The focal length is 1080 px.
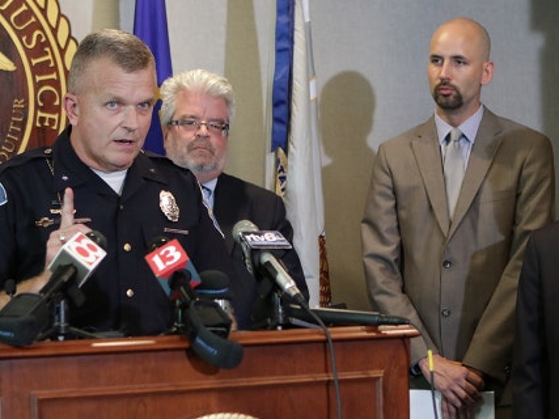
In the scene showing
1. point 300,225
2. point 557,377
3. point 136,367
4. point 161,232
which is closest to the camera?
point 136,367

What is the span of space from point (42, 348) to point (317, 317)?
54cm

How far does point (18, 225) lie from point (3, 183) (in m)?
0.11

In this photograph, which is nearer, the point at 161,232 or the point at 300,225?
the point at 161,232

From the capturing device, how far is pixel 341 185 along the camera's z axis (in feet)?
16.7

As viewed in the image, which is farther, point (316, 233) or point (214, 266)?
point (316, 233)

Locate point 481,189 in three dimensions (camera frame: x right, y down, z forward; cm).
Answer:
(76, -8, 407)

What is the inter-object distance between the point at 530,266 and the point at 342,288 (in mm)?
1558

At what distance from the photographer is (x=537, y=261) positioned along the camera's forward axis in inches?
141

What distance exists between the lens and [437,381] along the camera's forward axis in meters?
3.88

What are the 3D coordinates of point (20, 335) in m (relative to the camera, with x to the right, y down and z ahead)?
(-0.46, 0.22, 1.91)

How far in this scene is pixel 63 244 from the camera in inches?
86.3

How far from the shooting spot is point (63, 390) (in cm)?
196

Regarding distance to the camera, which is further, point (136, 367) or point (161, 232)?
point (161, 232)

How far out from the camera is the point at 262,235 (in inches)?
91.9

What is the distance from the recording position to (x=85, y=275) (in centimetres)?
203

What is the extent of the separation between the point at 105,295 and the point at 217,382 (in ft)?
2.01

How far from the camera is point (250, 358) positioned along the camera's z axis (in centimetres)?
212

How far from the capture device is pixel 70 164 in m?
2.70

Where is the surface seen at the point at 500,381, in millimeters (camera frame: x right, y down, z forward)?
(807, 628, 3930)

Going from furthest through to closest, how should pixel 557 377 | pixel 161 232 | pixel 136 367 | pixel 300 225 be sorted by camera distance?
pixel 300 225, pixel 557 377, pixel 161 232, pixel 136 367

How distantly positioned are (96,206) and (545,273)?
1.60 metres

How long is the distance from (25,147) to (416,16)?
1974 millimetres
